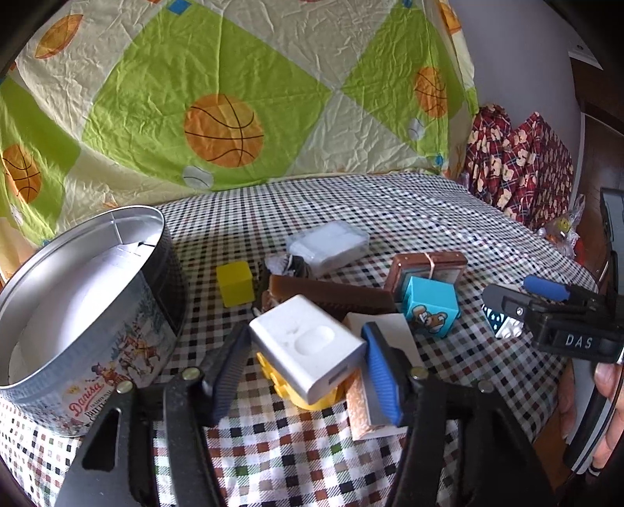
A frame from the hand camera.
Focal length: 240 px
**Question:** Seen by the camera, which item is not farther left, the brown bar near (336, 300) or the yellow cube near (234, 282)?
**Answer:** the brown bar

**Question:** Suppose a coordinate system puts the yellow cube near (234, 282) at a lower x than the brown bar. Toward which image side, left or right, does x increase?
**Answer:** right

